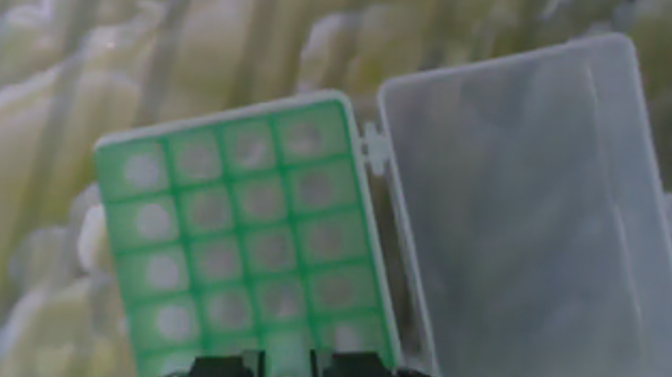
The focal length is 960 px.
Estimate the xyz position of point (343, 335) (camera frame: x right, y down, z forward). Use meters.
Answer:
(0.002, 0.047, 0.317)

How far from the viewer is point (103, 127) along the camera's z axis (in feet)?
1.46

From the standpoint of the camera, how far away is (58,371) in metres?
0.46

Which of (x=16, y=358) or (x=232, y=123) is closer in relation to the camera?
(x=232, y=123)

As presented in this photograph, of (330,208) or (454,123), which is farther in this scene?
(454,123)

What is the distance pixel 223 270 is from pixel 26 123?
0.583 feet

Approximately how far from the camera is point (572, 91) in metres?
0.45

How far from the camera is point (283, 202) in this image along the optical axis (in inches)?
12.29

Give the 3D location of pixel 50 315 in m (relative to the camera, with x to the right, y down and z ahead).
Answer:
(-0.133, 0.059, 0.453)

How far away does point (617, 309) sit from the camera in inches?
18.09

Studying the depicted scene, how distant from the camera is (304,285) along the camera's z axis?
1.034 ft

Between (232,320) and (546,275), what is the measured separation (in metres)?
0.19

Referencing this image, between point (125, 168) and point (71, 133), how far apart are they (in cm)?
14.7

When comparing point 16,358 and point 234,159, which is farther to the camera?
point 16,358

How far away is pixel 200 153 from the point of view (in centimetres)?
31.0

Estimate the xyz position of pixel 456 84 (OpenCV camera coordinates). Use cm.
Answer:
(5.6, -4.8, 44.7)

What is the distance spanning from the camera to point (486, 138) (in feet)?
1.48

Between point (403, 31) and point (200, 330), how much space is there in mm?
190

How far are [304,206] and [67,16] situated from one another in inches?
7.52

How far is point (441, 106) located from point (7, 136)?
202mm

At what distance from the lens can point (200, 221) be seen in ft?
1.02
